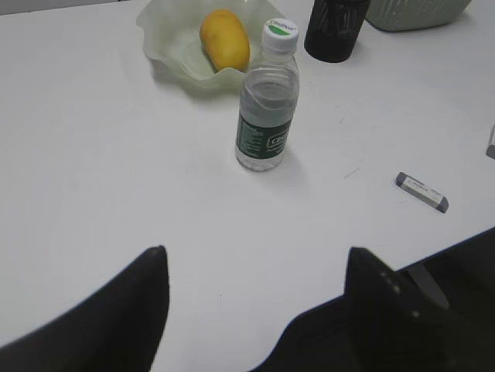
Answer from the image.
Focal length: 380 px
If the eraser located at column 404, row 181 were in the middle of the frame, which direction, left or right, would the camera turn to put the bottle cap located at column 281, row 32 there instead?
[1] left
[2] right

1

In pixel coordinates where y counts downward from the top row, which of the eraser or the bottle cap located at column 281, row 32 has the larger y value?
[1] the bottle cap
[2] the eraser

2

If the picture were gradually cropped from its left side, which of the bottle cap located at column 281, row 32 or the eraser would survive longer?
[1] the bottle cap
[2] the eraser

2

